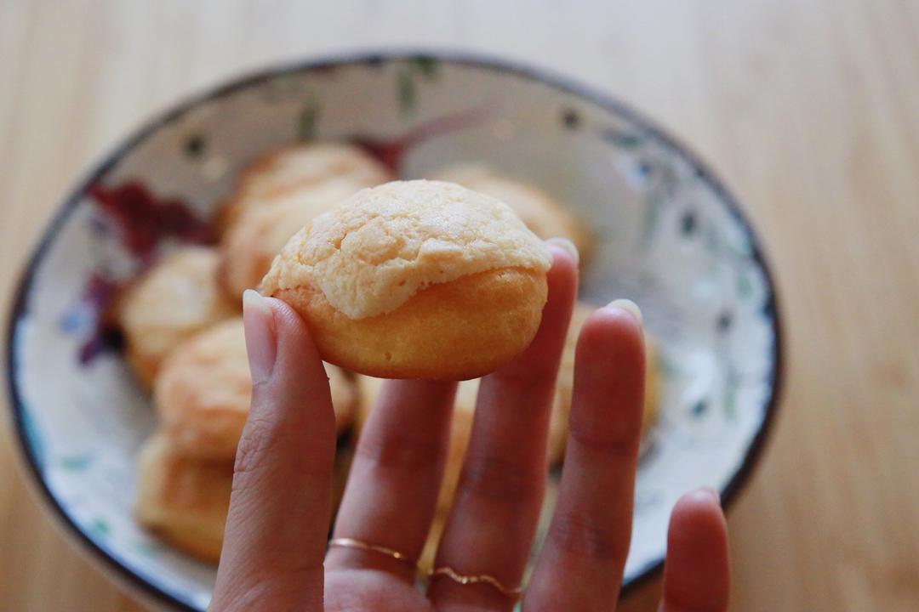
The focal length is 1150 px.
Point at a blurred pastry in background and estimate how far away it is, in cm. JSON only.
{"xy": [219, 392], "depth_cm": 29.2}
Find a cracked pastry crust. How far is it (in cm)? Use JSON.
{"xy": [416, 283], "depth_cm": 20.2}
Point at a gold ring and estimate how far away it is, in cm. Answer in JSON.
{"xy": [476, 580], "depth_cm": 25.2}
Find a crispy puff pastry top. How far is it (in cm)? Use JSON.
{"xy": [402, 244], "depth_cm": 20.3}
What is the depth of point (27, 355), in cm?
31.3
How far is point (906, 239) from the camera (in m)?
0.359
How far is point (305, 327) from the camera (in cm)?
20.6
